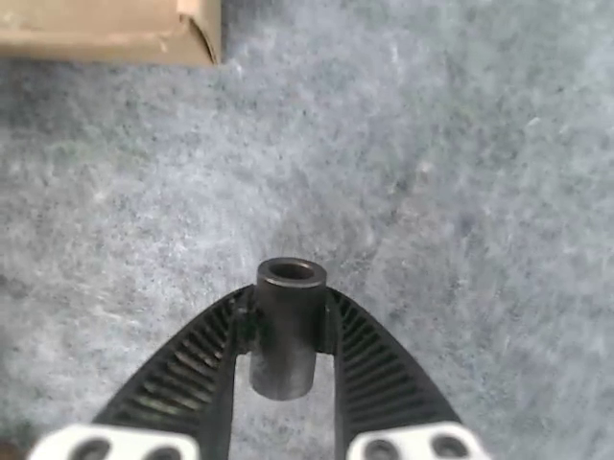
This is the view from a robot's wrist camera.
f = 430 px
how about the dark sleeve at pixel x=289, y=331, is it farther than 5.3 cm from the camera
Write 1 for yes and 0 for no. 1
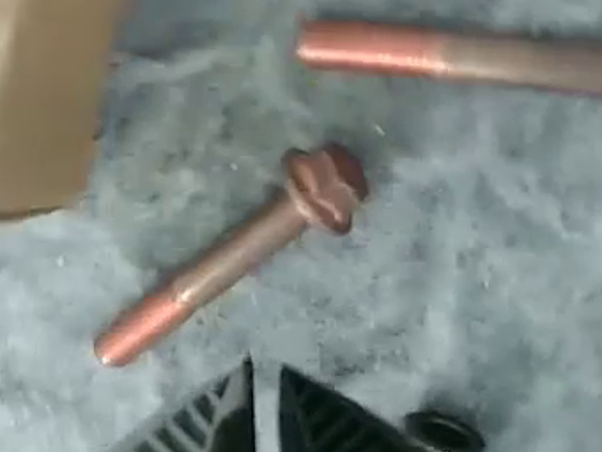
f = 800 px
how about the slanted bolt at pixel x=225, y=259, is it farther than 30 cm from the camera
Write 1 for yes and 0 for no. 0
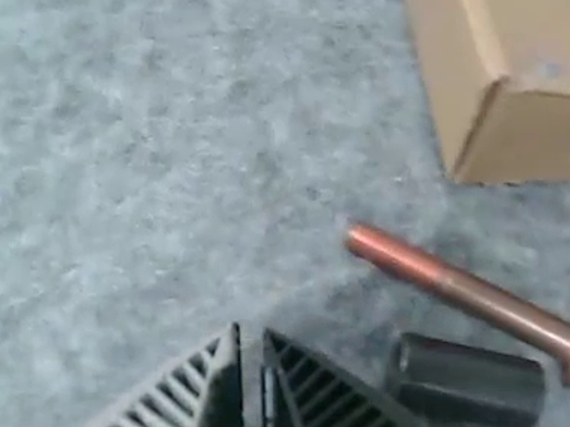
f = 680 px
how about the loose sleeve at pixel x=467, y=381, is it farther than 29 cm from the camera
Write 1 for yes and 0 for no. 0
